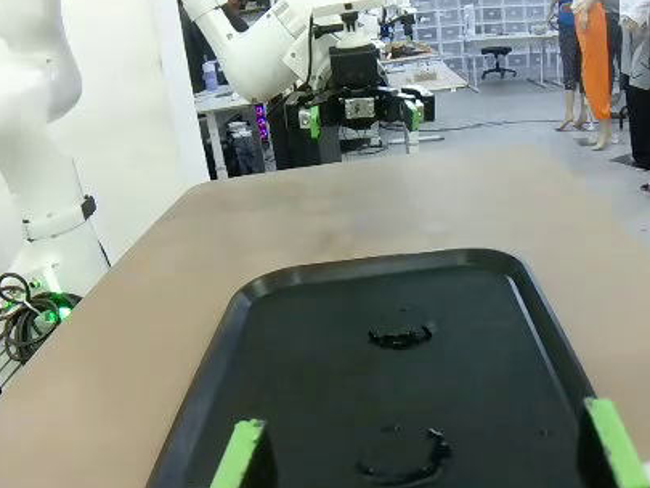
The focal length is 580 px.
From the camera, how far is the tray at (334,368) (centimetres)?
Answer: approximately 41.2 cm
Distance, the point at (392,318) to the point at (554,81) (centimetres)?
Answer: approximately 589.4 cm
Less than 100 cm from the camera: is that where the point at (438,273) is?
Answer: yes
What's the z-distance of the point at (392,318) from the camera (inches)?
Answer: approximately 18.2 in
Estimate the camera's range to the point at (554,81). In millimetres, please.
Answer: approximately 5561 mm
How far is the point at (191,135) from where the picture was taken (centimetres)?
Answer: approximately 190.6 cm
